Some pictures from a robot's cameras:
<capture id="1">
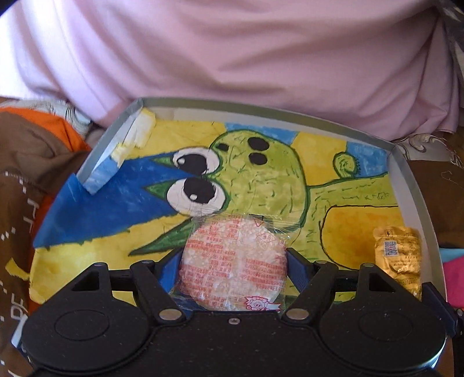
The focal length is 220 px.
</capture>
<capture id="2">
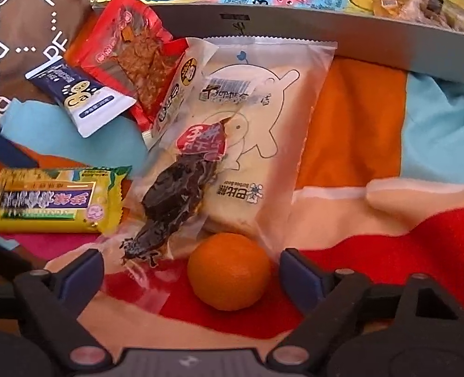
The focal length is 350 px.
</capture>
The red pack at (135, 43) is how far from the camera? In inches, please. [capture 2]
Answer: It's about 9.6 inches away.
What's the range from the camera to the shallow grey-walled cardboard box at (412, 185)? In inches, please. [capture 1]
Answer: Approximately 7.6 inches.
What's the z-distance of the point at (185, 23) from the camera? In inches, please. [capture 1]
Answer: The camera is 7.1 inches from the point at (185, 23).
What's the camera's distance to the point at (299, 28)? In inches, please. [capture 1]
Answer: About 7.2 inches from the camera.
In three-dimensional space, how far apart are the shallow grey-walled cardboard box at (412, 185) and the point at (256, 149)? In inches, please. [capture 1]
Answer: My estimate is 7.7 inches.
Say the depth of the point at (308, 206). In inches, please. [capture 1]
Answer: That's 7.9 inches.
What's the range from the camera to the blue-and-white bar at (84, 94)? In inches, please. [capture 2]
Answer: I'd estimate 9.5 inches.
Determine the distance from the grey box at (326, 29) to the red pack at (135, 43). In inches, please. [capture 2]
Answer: roughly 5.7 inches
